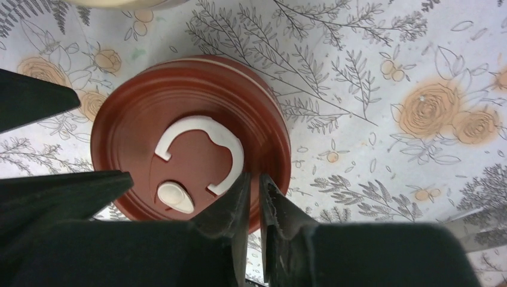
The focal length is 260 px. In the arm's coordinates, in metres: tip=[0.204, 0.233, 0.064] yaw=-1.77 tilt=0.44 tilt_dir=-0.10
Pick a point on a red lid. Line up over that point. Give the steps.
Red lid: pixel (203, 85)
Where the gripper would land: (258, 136)
Offset right in the picture ≈ -0.023 m
Offset up in the picture ≈ 0.054 m
Picture right, in the arm's axes = (cos(yaw), sin(yaw)) = (cos(-1.77), sin(-1.77)) = (-0.198, -0.980)
Picture up, in the arm's axes = (-sin(yaw), cos(yaw)) = (0.980, -0.198)
Move = offset right × picture right + offset up × picture up = -0.023 × (-0.198, -0.980) + 0.054 × (0.980, -0.198) = (0.057, 0.012) m
New position = tip + move = (0.204, 0.233) + (0.057, 0.012) = (0.261, 0.245) m
Length of the move = √(0.057² + 0.012²) = 0.058 m
Already lined up (within 0.02 m)? 0.058 ≥ 0.02, so no
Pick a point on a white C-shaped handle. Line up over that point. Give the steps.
White C-shaped handle: pixel (192, 122)
Where the gripper would land: (258, 136)
Offset right in the picture ≈ -0.031 m
Offset up in the picture ≈ 0.036 m
Picture right, in the arm's axes = (cos(yaw), sin(yaw)) = (cos(-1.77), sin(-1.77)) = (-0.198, -0.980)
Picture up, in the arm's axes = (-sin(yaw), cos(yaw)) = (0.980, -0.198)
Move = offset right × picture right + offset up × picture up = -0.031 × (-0.198, -0.980) + 0.036 × (0.980, -0.198) = (0.041, 0.023) m
New position = tip + move = (0.204, 0.233) + (0.041, 0.023) = (0.245, 0.256) m
Length of the move = √(0.041² + 0.023²) = 0.047 m
Already lined up (within 0.02 m)? 0.047 ≥ 0.02, so no
